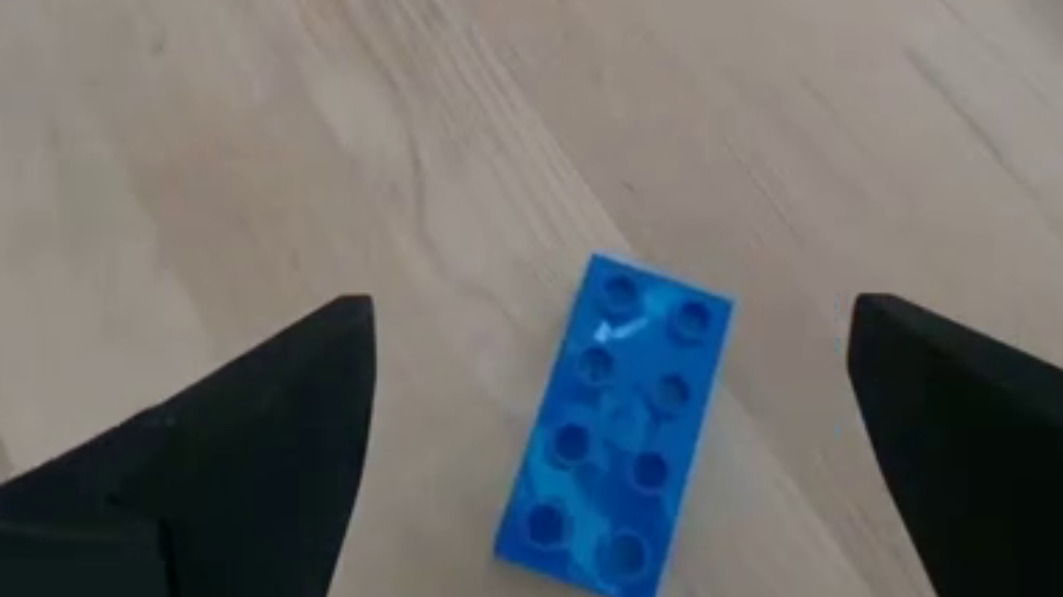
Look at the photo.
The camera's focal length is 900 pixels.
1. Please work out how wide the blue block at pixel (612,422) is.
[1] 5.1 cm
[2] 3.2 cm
2
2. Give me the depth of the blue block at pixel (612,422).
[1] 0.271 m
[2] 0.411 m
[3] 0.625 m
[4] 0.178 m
4
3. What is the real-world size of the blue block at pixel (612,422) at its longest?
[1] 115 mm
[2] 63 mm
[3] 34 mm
2
